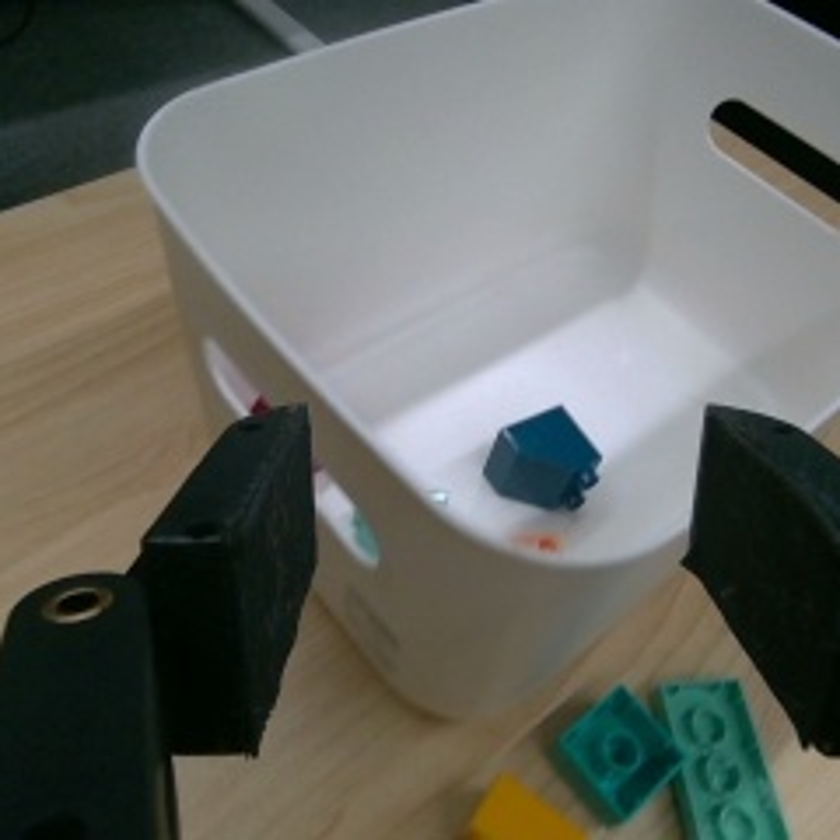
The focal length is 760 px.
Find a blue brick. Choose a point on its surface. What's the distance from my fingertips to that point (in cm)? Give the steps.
Where the fingertips would meet: pixel (496, 471), depth ≈ 11.4 cm
Blue brick: pixel (540, 460), depth ≈ 29.2 cm
Forward = object depth - fingertip depth = 29.2 - 11.4 = 17.8 cm
Right of the fingertips ≈ 3.2 cm
Down from the fingertips ≈ 0.7 cm
Distance = sqrt(forward^2 + right^2 + down^2) = sqrt(17.8^2 + 3.2^2 + 0.7^2) = 18.1 cm
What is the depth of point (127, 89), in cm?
151.5
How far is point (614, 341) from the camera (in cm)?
38.0
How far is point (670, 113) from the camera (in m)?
0.348
